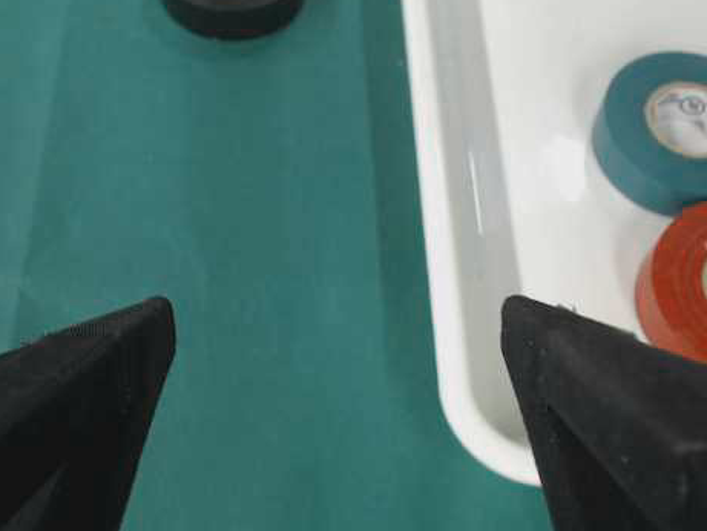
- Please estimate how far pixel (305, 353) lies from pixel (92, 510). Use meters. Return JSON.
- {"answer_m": 0.23}
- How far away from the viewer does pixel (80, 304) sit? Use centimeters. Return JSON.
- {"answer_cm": 35}
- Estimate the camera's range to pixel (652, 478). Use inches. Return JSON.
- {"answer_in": 4}
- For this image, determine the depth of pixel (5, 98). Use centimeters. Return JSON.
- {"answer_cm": 40}
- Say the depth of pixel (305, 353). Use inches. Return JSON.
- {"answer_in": 14}
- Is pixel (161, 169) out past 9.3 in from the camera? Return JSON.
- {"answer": true}
